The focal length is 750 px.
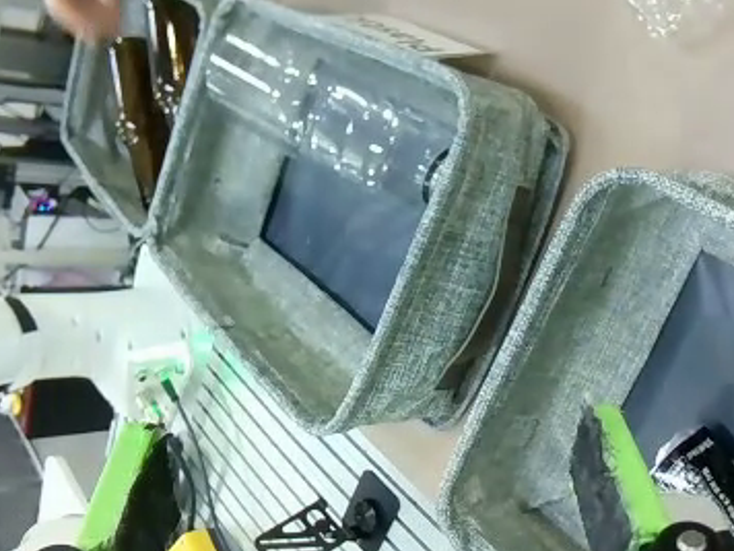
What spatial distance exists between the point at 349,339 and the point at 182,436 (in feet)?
1.896

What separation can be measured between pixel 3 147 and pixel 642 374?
260.9 cm

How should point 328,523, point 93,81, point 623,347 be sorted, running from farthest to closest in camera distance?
point 93,81, point 328,523, point 623,347

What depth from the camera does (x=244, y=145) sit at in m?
0.609

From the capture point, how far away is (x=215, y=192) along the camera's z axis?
62.2 centimetres

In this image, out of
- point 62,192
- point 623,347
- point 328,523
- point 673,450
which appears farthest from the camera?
point 62,192

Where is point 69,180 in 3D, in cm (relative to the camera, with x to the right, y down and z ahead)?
(-101.8, -31.6, 240.8)

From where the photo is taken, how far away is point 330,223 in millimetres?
574

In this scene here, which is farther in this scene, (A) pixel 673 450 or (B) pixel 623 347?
(B) pixel 623 347

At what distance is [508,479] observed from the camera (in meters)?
0.426

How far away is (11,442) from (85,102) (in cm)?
355.0

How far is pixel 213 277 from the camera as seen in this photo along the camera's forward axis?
1.917 feet

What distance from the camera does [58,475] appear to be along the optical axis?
1162 millimetres

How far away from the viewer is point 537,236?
1.429 feet

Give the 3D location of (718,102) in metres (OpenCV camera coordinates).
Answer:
(0.186, -0.089, 0.359)

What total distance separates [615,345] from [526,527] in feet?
0.390

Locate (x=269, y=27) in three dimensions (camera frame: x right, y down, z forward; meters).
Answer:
(-0.071, -0.179, 0.521)

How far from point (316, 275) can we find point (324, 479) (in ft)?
1.047

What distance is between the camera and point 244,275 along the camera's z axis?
60.9 centimetres

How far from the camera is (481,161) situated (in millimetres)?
379

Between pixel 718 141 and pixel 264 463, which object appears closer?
pixel 718 141

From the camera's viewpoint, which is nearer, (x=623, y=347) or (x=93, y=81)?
(x=623, y=347)

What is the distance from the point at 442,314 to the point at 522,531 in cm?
13.6
